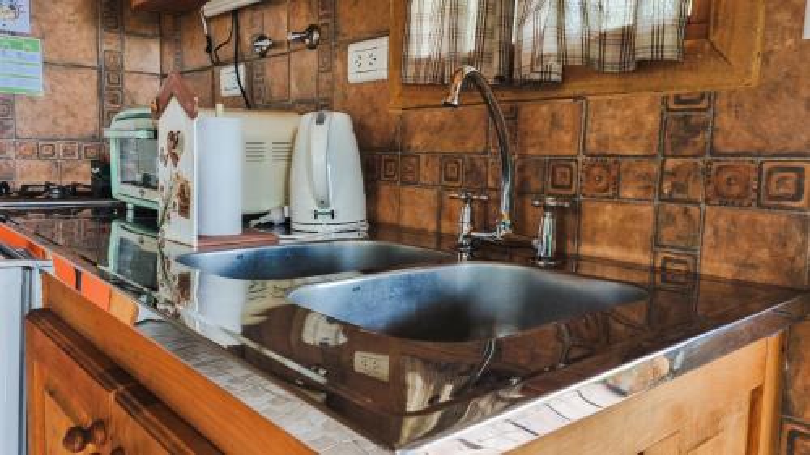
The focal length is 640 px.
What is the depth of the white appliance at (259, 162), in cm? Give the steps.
Edge pixels: (249, 109), (249, 215)
True size ≈ 25.0 cm
Size in pixels = 215 − 109 = 106 px
Distance = focal length × true size / size in pixels = 640 × 25.0 / 106 = 150.9 cm
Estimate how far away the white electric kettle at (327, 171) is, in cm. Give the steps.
Edge pixels: (328, 110), (327, 233)
True size ≈ 27.3 cm
Size in pixels = √((328 − 327)² + (233 − 110)²) = 123 px
Distance = focal length × true size / size in pixels = 640 × 27.3 / 123 = 142.0 cm
